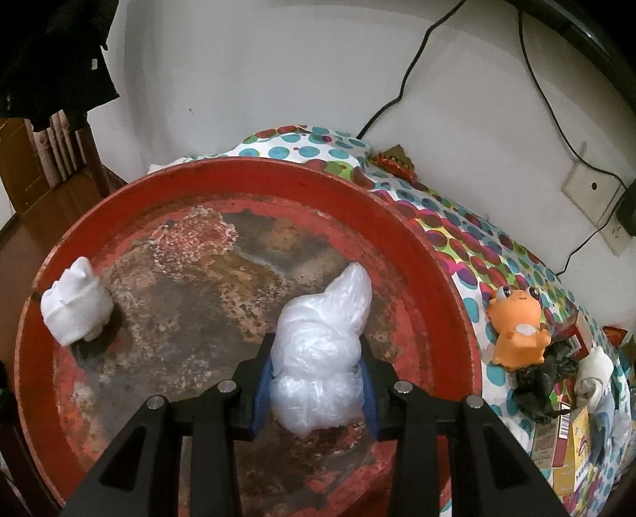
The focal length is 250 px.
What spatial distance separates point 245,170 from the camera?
0.21m

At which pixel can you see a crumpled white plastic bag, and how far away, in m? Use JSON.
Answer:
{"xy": [318, 342], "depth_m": 0.090}

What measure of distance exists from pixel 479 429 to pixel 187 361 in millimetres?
151

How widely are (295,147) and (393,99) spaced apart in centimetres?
15.3

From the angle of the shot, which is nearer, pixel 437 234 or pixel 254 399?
pixel 254 399

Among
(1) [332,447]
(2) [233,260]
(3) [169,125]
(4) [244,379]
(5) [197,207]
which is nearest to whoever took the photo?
(4) [244,379]

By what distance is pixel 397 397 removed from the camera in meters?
0.07

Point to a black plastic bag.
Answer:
[545,378]

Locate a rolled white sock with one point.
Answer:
(76, 302)

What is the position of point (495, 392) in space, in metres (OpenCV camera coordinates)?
(0.144, 0.093, 0.137)

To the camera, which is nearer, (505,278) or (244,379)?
(244,379)

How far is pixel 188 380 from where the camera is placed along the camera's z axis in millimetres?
123

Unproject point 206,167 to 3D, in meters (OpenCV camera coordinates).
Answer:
(-0.102, -0.103, 0.201)

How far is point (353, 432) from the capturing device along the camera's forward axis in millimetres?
118

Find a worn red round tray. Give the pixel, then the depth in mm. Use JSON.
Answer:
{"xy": [433, 255], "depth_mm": 162}

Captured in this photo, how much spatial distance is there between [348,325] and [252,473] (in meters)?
0.10

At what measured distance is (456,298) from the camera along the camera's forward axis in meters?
0.14

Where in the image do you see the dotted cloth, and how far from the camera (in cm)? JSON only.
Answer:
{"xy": [469, 243], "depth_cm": 24.2}

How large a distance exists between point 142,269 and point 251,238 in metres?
0.10

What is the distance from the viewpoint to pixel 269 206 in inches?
8.86

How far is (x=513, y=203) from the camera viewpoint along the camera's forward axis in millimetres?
242

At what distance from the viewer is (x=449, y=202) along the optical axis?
0.29 m
